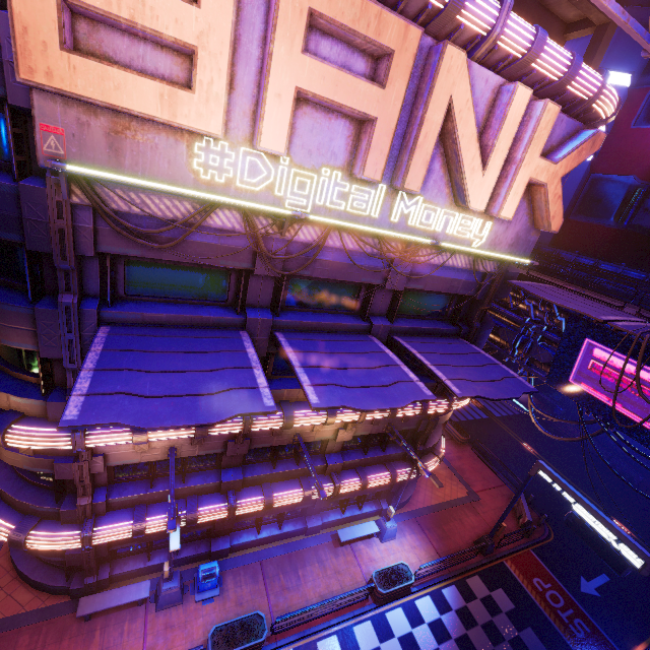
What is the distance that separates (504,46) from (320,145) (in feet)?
21.0

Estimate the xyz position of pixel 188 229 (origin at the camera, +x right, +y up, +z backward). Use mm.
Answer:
(-3510, 2466, -8352)

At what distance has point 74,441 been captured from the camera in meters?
9.58

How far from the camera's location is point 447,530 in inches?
805

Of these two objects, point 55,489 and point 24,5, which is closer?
point 24,5

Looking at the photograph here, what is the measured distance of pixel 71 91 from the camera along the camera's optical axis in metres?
5.75

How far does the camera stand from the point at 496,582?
18375mm

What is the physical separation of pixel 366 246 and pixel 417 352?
4497 mm

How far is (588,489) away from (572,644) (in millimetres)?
14947

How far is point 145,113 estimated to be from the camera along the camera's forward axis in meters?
6.26

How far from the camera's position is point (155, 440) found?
35.3 ft

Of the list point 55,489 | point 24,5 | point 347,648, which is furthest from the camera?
point 347,648

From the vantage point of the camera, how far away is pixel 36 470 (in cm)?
1066

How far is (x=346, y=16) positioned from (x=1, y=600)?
74.4 ft

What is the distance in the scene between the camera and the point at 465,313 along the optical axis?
1550cm

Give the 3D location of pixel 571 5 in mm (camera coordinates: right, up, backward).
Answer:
(9727, 12615, -12836)

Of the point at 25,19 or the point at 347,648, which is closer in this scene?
the point at 25,19

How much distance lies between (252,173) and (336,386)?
5.92 m

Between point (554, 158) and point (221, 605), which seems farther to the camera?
point (221, 605)

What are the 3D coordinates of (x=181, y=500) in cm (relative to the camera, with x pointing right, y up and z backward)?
(-592, -721, -1338)

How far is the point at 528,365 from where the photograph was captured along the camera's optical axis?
19.6 metres

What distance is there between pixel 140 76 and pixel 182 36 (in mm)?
1064

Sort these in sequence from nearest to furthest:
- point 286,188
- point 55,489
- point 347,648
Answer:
point 286,188 < point 55,489 < point 347,648
